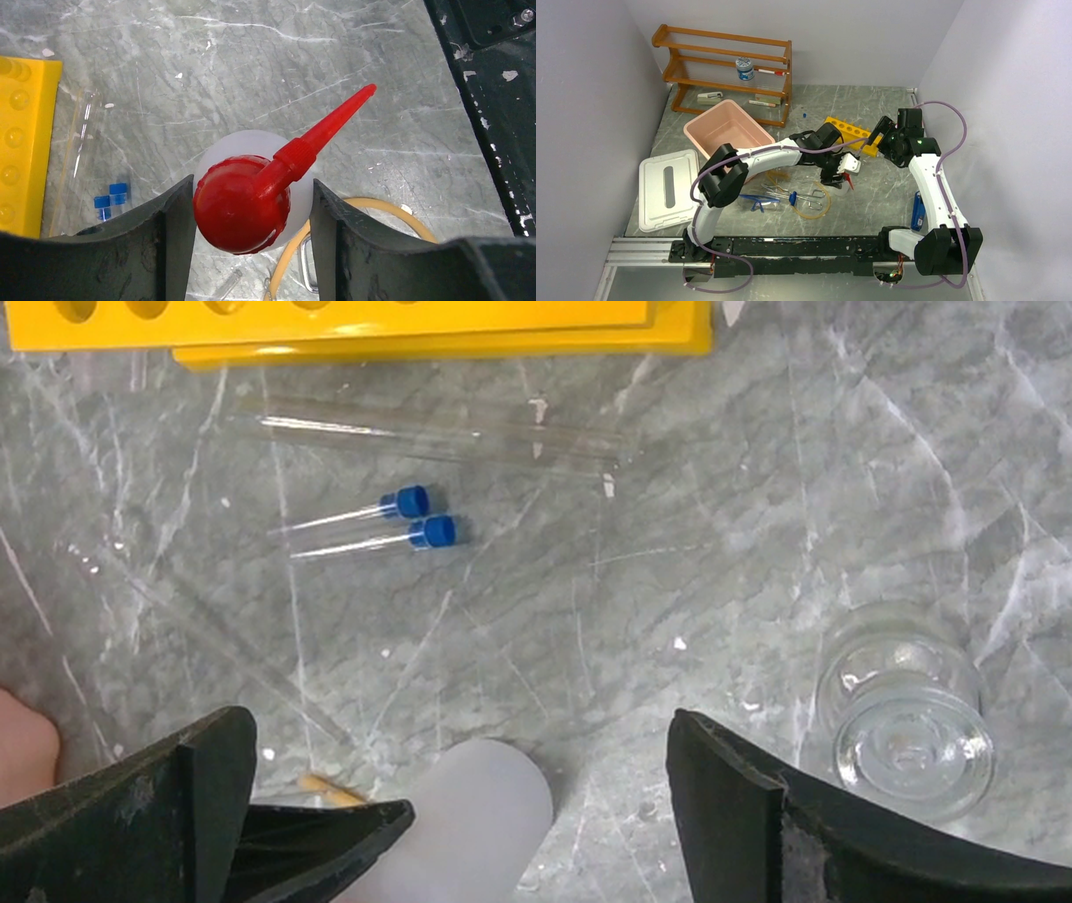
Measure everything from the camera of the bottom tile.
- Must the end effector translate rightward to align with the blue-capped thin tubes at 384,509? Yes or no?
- No.
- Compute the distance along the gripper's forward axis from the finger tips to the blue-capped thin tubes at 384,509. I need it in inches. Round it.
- 7 inches.
